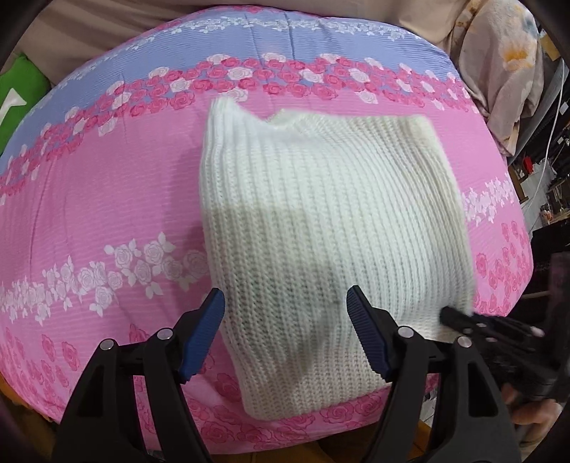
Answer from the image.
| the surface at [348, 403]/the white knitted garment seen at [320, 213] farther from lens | surface at [348, 403] |
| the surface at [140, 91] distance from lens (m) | 0.22 |
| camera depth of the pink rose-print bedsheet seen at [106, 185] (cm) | 19 |
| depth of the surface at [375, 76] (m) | 0.28 |
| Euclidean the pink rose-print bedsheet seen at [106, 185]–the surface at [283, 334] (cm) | 25 |
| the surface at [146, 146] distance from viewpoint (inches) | 8 |
